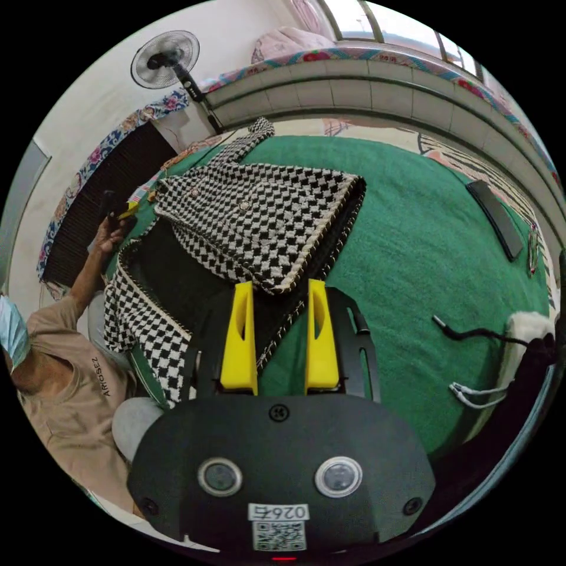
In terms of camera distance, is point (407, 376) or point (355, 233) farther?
point (355, 233)

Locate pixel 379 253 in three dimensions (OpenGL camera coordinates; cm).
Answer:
(14.3, 4.8, -22.0)

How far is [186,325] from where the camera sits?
270mm

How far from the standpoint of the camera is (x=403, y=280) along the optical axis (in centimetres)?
19.9

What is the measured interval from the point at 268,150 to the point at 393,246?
45.4cm

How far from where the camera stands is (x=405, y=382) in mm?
158

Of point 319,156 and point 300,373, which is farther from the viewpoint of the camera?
point 319,156

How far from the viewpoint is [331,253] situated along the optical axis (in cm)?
22.2

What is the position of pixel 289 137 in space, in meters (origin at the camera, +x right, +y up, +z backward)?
(0.017, 0.476, -0.405)

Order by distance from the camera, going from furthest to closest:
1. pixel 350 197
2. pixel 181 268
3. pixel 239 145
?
pixel 239 145 → pixel 181 268 → pixel 350 197

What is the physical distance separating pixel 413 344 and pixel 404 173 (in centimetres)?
33.4

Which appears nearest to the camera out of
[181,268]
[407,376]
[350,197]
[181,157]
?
[407,376]

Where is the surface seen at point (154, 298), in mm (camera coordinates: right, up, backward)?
(-300, -29, -314)

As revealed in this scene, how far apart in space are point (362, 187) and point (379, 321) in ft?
0.70

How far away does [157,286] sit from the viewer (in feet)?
1.09

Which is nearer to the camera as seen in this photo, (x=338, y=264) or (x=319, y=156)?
(x=338, y=264)

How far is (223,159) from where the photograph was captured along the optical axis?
0.44 m

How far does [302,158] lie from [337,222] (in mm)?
252

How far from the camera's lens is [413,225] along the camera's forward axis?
216 millimetres

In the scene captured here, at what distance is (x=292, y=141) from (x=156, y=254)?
52.4cm

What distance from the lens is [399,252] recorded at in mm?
212

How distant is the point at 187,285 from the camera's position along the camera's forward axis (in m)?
0.30
